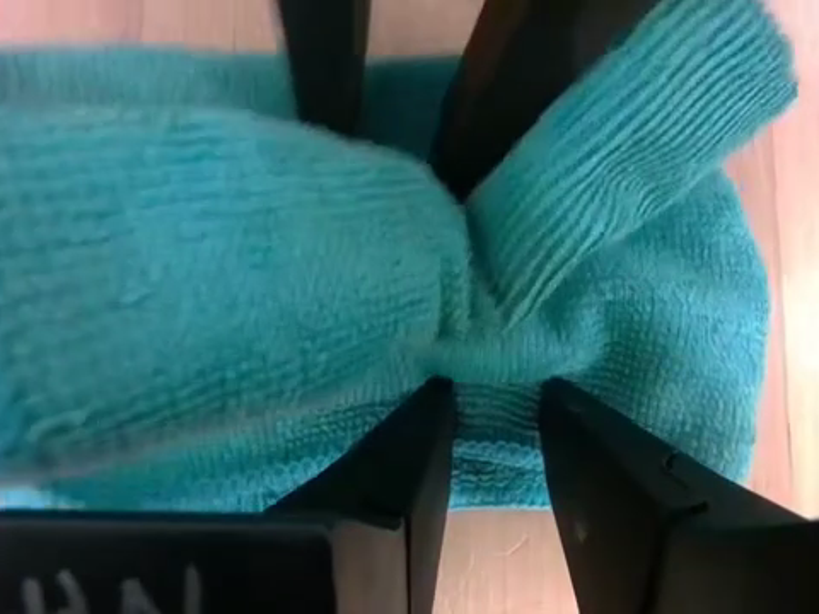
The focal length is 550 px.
Pointing the fingers straight at the turquoise towel at x=195, y=273 calls for a shift of 1.8 inches to the left and 1.3 inches up.
